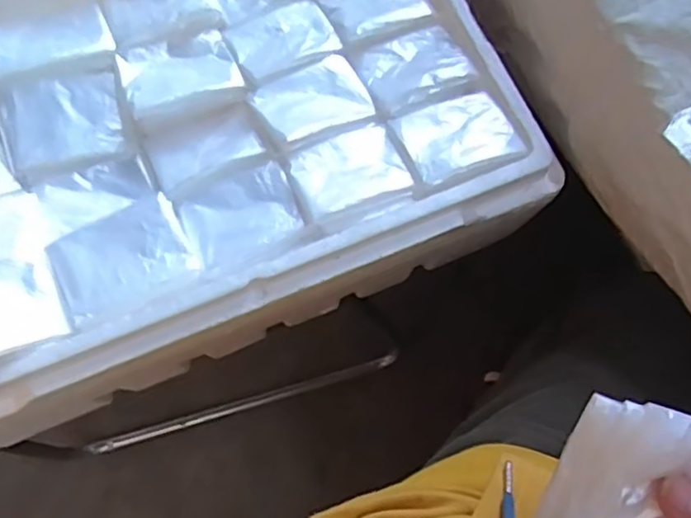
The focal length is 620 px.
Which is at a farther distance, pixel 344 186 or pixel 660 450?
pixel 344 186

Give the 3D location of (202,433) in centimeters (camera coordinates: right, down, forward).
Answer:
(-21.0, 25.7, 92.3)

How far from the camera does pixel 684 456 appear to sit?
23.0 cm

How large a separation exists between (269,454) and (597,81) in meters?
0.727

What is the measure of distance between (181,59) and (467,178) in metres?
0.244

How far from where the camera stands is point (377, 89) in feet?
1.551

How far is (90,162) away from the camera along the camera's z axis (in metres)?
0.481

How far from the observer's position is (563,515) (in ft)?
0.866

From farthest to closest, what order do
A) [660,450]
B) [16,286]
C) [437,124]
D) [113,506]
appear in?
1. [113,506]
2. [437,124]
3. [16,286]
4. [660,450]

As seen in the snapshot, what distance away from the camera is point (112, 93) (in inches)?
19.11

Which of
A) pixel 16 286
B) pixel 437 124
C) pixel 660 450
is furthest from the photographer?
pixel 437 124

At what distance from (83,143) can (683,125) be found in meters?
0.421

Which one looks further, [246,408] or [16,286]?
[246,408]

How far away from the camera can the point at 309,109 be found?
18.25 inches

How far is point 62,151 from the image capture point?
1.566 ft

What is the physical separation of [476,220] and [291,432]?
2.002 ft

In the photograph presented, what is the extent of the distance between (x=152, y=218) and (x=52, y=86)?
0.480 ft

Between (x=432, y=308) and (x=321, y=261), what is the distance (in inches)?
21.56

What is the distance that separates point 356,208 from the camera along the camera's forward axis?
1.398 feet

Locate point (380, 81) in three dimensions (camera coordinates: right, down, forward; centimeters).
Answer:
(2.7, -13.7, 47.5)

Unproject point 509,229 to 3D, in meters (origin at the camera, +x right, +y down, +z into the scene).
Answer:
(0.140, -0.025, 0.520)

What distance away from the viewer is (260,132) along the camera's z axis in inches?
18.32
